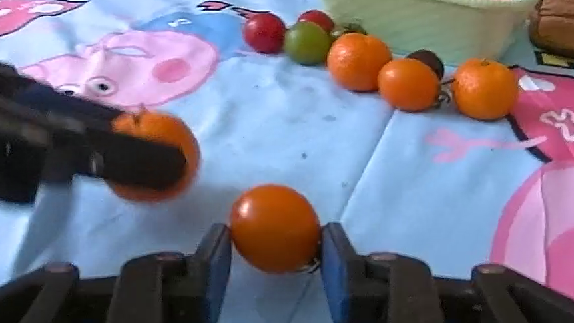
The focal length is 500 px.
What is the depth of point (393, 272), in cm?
9.2
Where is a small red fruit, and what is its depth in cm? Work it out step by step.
Location: (264, 31)
Edges: (264, 12), (264, 53)
Apparent size = 53 - 12 = 41 px
True size ≈ 2.9 cm
Depth = focal length * true size / apparent size = 500 * 2.9 / 41 = 35.4 cm
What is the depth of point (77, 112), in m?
0.187
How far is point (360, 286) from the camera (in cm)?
9.6
